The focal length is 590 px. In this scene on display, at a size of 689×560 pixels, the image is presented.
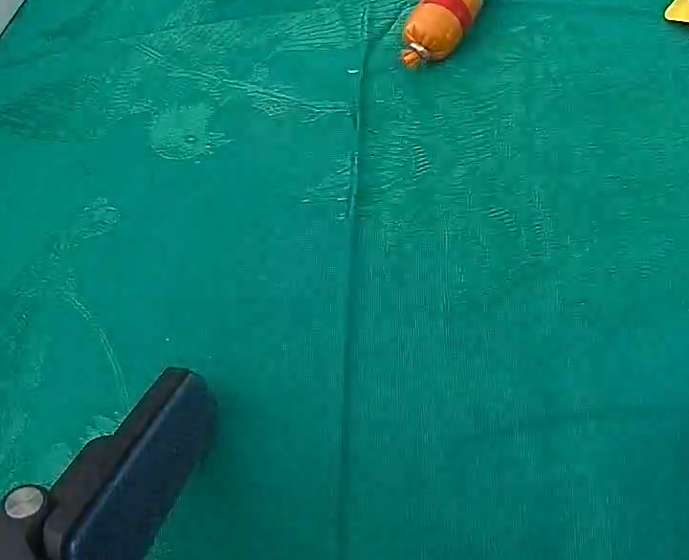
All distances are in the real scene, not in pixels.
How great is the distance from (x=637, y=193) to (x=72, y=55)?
0.199 metres

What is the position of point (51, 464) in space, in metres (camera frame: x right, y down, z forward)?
(-0.070, 0.044, 0.121)

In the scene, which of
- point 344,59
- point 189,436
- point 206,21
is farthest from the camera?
point 206,21

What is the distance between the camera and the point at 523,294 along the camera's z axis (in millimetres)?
122

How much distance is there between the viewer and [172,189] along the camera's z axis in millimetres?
154

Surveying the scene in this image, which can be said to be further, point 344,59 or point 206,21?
point 206,21

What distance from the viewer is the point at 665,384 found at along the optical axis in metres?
0.107

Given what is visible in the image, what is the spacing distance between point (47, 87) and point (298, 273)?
131 mm

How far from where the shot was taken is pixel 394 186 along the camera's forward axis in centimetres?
14.2

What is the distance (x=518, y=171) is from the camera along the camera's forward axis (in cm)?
13.8

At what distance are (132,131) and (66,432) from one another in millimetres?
90

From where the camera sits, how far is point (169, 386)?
4.29 inches

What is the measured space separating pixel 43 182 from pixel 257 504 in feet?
0.383

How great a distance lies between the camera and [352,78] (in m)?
0.163

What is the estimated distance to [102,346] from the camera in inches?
5.27

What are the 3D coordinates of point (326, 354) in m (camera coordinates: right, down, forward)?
(-0.004, 0.016, 0.124)

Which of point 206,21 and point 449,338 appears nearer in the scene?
point 449,338
